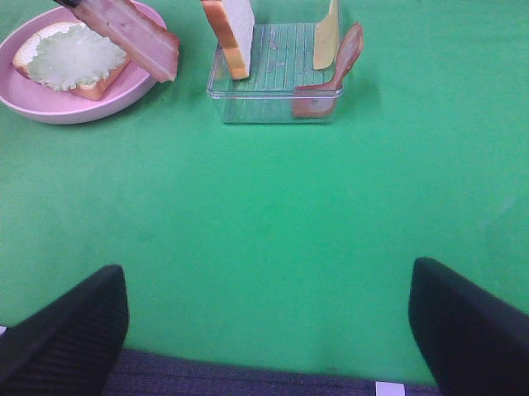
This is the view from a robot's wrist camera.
Which side would I find the bread near (230, 16) on relative to my fingers, left or right?
Left
How much farther forward along the approach axis is the bacon strip than the fingertips?
32 centimetres
Left of the end effector or right of it, where's the bacon strip?
Left
Before grasping, in my camera's picture, do I need to go up or down to point straight at the bacon strip?
Up
